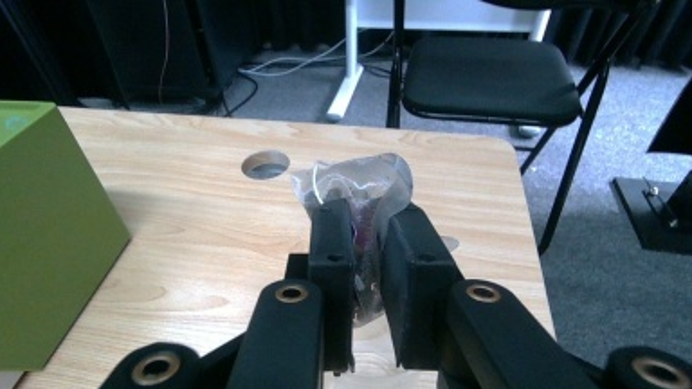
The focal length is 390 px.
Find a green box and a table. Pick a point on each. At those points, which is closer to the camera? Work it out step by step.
Green box: pixel (8, 236), depth ≈ 22.4 cm
Table: pixel (217, 236), depth ≈ 33.6 cm
Comparison: 22.4 < 33.6
Answer: green box
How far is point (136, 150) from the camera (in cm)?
44.1
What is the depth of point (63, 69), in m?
1.388
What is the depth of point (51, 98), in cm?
137.8
